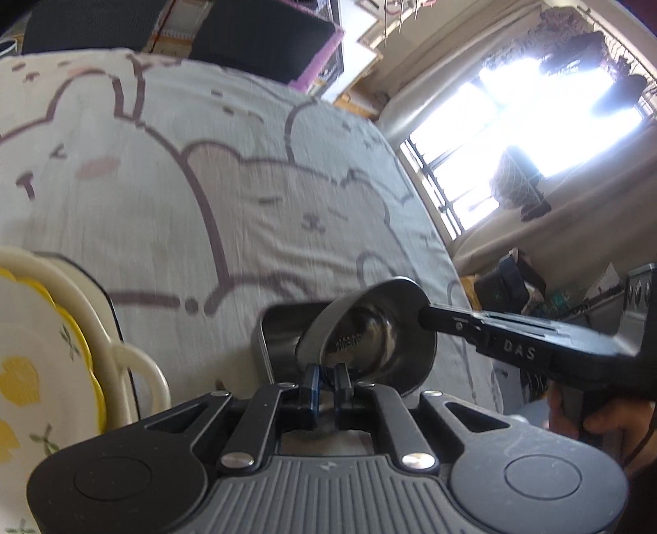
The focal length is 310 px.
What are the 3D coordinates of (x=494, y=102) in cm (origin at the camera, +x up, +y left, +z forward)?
(168.1, -142.6, 191.7)

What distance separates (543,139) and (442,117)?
1048 mm

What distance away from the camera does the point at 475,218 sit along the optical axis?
2.190 m

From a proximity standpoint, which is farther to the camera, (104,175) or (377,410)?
(104,175)

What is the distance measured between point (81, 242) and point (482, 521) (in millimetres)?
282

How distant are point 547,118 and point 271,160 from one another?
94.30 inches

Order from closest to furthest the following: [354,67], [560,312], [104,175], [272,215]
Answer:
[104,175]
[272,215]
[560,312]
[354,67]

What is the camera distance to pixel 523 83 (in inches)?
57.18

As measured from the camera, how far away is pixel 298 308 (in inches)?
11.04

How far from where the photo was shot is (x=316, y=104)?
20.06 inches

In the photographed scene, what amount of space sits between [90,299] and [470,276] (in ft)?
6.803

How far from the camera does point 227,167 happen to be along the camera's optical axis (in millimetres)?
312

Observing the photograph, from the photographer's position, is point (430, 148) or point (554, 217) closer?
point (554, 217)

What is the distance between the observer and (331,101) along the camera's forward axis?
81.95 inches

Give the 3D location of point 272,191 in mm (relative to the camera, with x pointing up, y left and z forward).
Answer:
(126, 64, 340)

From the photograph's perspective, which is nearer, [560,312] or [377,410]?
[377,410]

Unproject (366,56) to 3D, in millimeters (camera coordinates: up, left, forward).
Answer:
(1777, -289, 1702)

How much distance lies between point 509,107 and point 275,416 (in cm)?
279.7

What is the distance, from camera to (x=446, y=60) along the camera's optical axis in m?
1.901

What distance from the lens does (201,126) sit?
31.2cm

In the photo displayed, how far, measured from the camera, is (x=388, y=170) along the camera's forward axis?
55.8 centimetres

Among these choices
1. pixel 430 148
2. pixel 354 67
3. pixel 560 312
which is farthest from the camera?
pixel 430 148

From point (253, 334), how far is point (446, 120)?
115.38 inches
